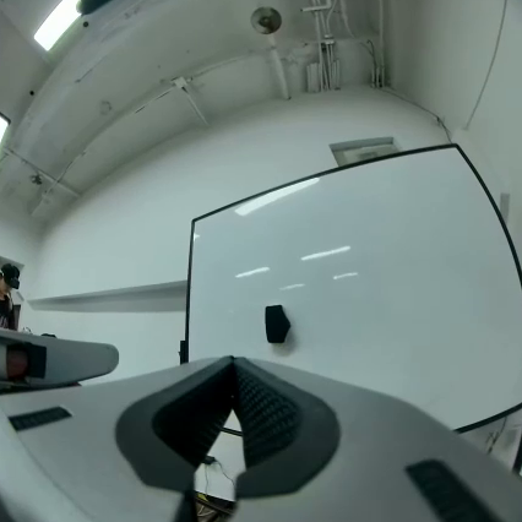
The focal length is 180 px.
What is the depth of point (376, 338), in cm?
40.1
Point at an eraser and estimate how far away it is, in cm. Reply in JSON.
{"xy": [277, 324], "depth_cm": 51.8}
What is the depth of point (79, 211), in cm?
205.3
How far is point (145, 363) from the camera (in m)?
1.128
